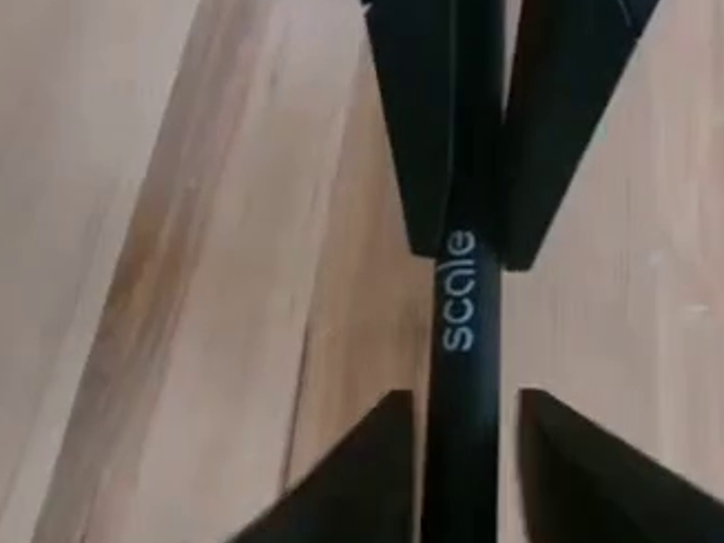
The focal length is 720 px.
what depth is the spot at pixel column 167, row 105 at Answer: 180 mm
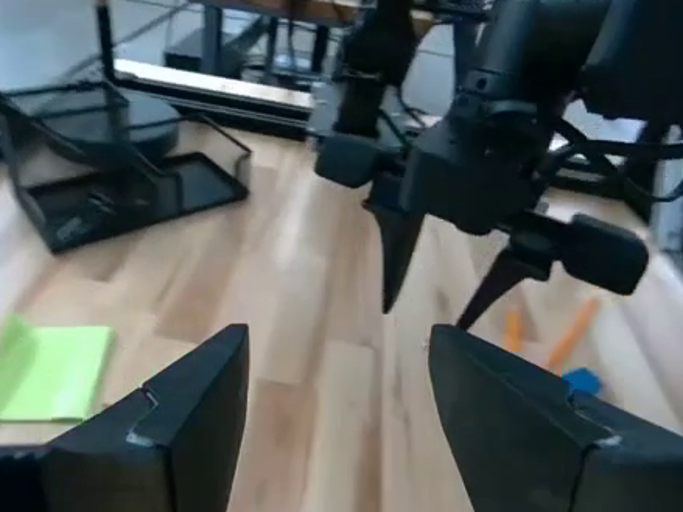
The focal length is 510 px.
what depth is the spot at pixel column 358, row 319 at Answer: 417 mm
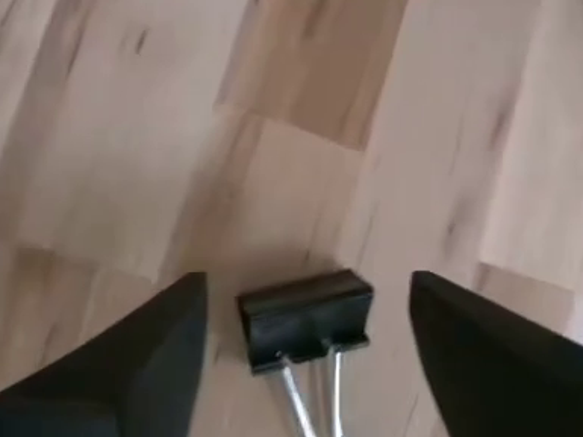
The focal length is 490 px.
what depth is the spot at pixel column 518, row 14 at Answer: 151 mm
